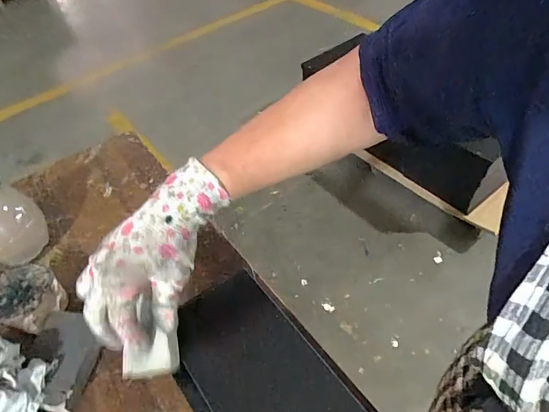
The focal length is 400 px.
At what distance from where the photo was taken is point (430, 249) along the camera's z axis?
1.458 m

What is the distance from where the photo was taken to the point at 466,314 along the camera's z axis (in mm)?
1257

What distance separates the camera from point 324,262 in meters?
1.449

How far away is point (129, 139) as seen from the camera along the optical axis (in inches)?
28.63

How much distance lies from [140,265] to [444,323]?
46.61 inches

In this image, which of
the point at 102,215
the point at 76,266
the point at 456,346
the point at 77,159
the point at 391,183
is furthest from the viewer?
the point at 391,183

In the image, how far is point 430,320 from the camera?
4.166ft

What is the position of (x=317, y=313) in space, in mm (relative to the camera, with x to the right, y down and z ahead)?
(145, 360, 1349)

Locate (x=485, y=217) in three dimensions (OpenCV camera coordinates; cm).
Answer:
(74.0, 4.1, 140.7)

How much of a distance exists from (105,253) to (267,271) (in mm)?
1108

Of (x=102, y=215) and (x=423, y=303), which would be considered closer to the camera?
(x=102, y=215)

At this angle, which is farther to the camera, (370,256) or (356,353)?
(370,256)

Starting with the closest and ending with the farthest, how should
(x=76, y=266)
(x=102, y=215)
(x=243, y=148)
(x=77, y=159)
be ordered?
1. (x=243, y=148)
2. (x=76, y=266)
3. (x=102, y=215)
4. (x=77, y=159)

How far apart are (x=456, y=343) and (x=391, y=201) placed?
0.528 metres

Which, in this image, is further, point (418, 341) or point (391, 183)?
point (391, 183)

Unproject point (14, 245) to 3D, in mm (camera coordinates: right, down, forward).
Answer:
(-331, 51, 511)

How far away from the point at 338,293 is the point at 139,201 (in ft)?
3.148

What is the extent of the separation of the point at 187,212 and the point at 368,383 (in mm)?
1045

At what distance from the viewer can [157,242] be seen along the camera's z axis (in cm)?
31.2

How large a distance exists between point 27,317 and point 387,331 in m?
1.074

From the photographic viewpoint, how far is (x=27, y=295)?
459mm

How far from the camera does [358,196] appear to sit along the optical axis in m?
1.468

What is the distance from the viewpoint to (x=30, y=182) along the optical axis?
65.9cm
